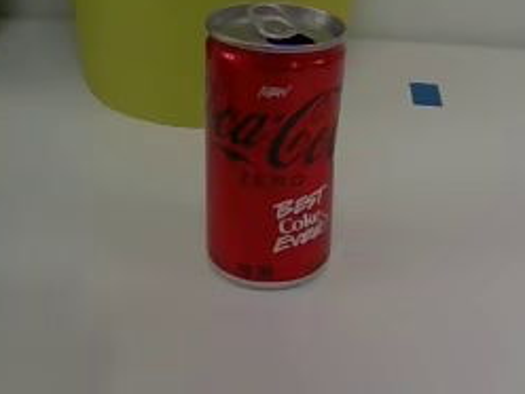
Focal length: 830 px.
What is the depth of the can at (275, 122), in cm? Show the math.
Actual span: about 11.1 cm
Endpoints: (275, 5), (275, 287)
Span in pixels = 287 - 5 = 282 px
Depth = focal length * actual span / span in pixels = 830 * 11.1 / 282 = 32.7 cm
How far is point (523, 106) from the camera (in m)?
0.539
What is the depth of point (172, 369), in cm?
29.3
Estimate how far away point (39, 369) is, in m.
0.287
